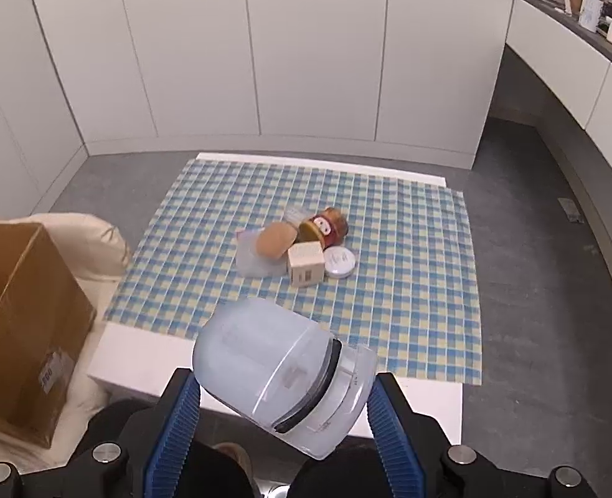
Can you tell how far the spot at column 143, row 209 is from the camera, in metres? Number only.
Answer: 1.42
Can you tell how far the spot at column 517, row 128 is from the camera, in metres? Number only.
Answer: 1.91
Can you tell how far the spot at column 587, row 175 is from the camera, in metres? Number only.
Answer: 1.46
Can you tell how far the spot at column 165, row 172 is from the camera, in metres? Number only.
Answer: 1.56
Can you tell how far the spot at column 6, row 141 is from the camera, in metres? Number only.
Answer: 1.11
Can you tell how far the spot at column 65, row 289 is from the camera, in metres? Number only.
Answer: 0.54
